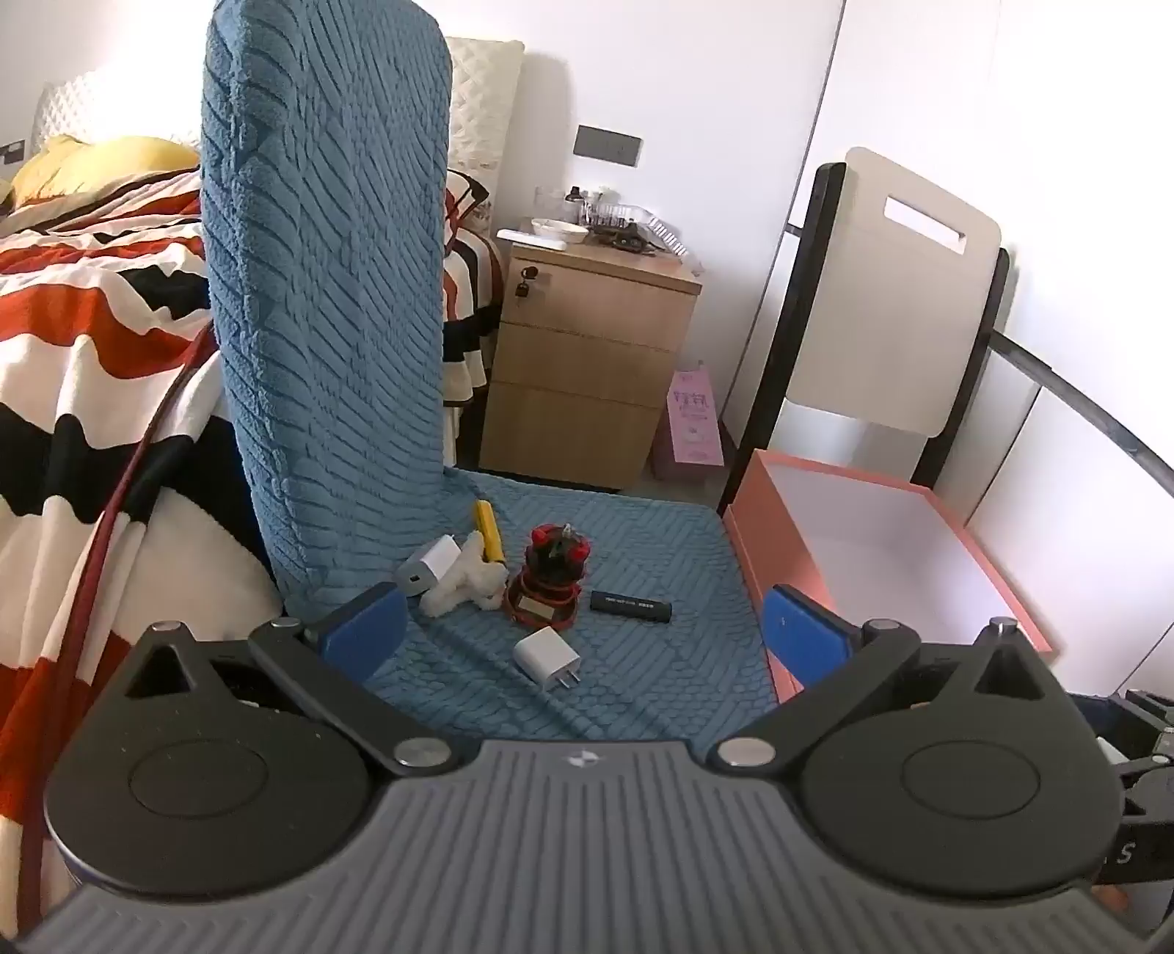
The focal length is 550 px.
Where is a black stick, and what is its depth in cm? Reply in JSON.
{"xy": [632, 607], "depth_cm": 53.9}
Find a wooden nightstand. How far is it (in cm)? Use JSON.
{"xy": [595, 353], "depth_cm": 119.4}
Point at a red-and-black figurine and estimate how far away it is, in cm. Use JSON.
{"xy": [551, 580], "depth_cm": 50.3}
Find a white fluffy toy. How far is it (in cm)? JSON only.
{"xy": [470, 580], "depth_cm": 50.1}
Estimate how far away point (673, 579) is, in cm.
59.7
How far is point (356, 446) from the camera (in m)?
0.380
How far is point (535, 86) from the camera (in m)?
1.206
